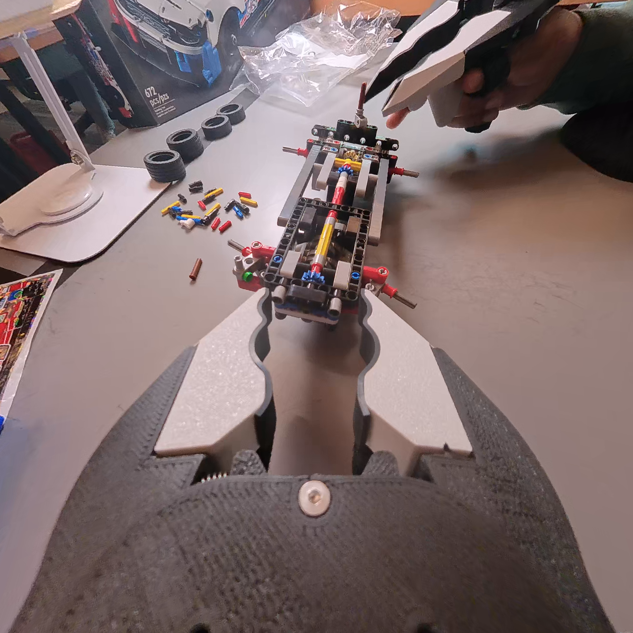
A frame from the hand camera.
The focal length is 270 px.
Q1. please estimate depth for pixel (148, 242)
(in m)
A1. approx. 0.282 m

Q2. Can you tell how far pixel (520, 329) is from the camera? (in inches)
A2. approx. 7.2 in

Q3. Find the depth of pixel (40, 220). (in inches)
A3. approx. 12.4 in

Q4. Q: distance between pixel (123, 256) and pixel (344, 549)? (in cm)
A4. approx. 32.4 cm

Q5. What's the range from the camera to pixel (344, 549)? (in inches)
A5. approx. 1.7 in

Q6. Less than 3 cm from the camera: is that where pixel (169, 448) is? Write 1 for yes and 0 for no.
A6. 0

